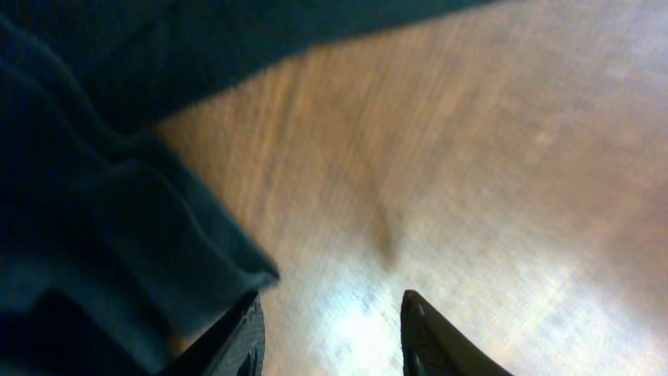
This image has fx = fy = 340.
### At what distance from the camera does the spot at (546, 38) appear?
around 0.07 m

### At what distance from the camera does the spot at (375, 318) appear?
around 0.11 m

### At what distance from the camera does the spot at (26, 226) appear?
around 0.08 m

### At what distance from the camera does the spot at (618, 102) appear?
around 0.08 m

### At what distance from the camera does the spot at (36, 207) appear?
around 0.08 m

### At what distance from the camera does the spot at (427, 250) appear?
around 0.10 m

